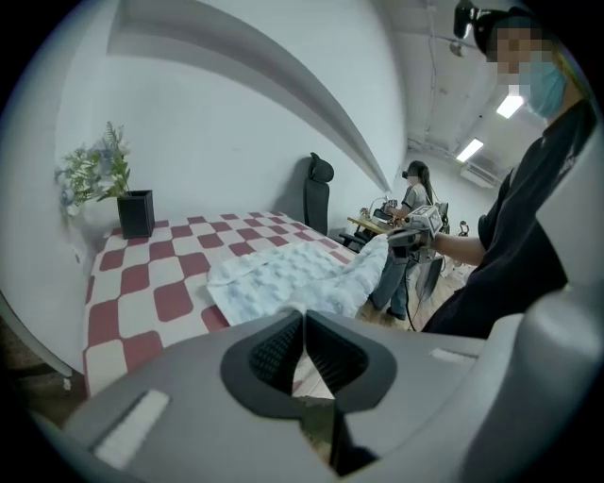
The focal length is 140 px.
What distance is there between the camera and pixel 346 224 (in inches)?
84.85

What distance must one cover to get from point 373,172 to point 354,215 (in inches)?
32.18

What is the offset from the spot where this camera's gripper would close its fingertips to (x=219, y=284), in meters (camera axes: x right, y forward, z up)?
(-0.168, 0.142, -0.032)

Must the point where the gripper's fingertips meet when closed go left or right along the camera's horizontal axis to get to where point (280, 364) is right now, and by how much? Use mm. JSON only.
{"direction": "left", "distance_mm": 21}

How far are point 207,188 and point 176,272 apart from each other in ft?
1.373

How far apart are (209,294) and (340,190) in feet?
5.001

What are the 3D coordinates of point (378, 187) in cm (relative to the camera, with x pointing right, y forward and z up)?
(175.5, 286.7, 121.4)

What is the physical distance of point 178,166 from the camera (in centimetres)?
39.2

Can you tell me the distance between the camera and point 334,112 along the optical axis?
0.746 meters

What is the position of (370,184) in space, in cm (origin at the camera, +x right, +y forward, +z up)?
(121.9, 226.2, 99.6)

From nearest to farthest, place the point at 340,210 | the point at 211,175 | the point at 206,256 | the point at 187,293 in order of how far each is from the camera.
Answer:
the point at 187,293, the point at 206,256, the point at 211,175, the point at 340,210

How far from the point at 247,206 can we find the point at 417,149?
5.259 metres

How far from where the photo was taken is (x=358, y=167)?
157.6 cm

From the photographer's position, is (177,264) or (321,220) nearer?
(177,264)

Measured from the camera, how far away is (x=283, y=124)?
2.056 ft

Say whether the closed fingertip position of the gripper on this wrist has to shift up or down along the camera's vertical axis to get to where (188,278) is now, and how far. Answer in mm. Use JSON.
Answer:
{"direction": "down", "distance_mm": 24}

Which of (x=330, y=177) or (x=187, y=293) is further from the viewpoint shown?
(x=330, y=177)

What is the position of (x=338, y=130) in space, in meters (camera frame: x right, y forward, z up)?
(0.303, 0.969, 0.899)

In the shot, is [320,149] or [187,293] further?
[320,149]

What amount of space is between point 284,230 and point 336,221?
1286mm

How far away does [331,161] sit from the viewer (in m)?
1.112

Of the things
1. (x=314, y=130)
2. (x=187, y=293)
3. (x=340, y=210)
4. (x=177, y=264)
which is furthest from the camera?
(x=340, y=210)

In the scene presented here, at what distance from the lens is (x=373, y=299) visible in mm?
1410

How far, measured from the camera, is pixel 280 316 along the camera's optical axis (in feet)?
0.312

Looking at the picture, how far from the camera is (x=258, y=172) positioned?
0.672 metres

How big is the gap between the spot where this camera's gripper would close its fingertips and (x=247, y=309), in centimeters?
16.5

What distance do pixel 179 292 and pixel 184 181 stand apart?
0.455 metres
